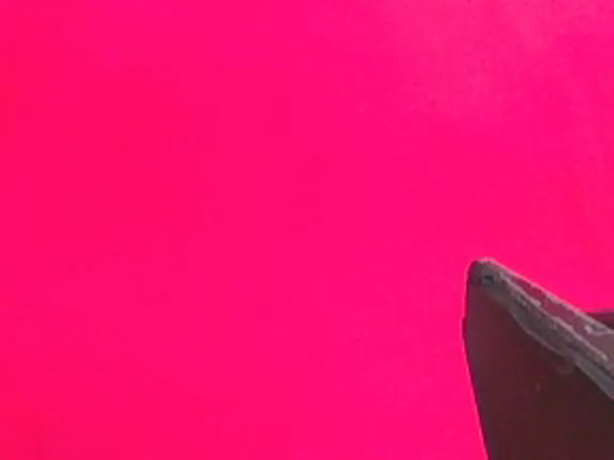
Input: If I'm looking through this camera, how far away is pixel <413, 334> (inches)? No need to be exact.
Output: Close to 18 in.
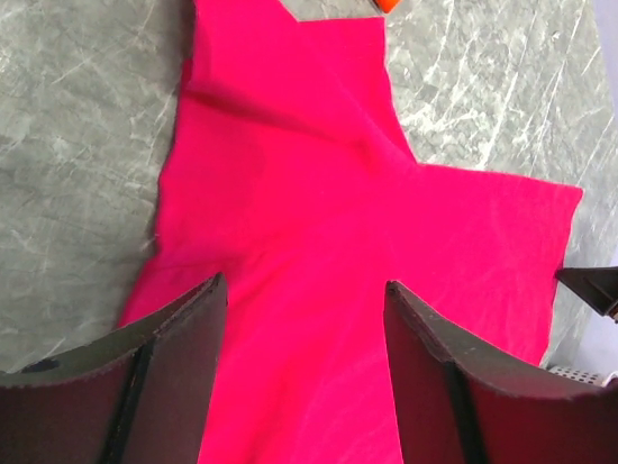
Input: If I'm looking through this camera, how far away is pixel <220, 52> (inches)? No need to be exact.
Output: Close to 7 in.
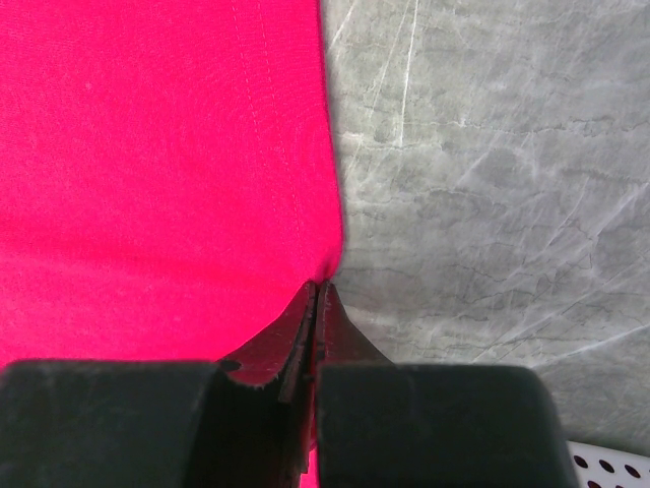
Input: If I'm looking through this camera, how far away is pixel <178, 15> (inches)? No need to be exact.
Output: Close to 4 in.
